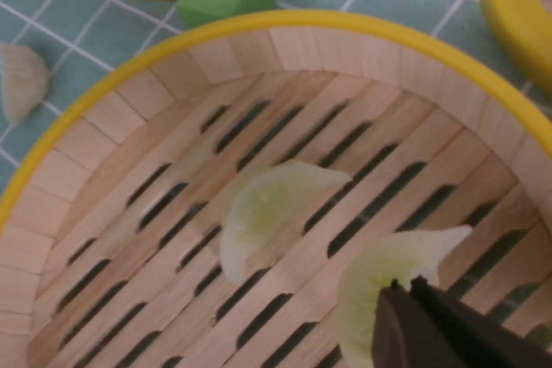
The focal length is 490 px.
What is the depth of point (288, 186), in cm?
18.5
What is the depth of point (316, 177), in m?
0.188
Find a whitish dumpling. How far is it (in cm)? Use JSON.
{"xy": [24, 71], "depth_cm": 30.5}
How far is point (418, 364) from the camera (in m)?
0.083
